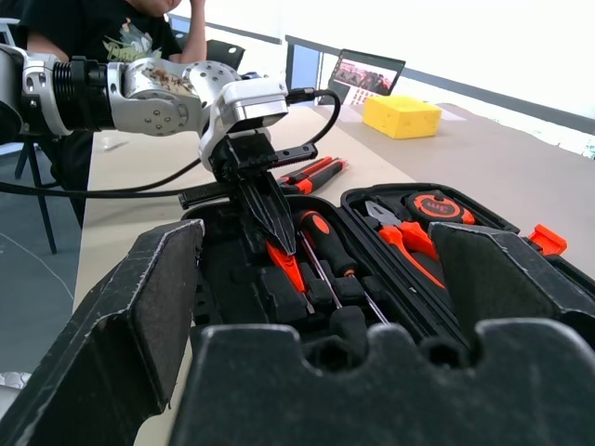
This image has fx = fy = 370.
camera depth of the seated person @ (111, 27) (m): 0.902
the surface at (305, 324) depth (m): 0.235
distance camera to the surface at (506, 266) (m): 0.069
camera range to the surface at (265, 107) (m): 0.256
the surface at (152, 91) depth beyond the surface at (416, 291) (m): 0.054
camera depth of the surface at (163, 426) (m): 0.185
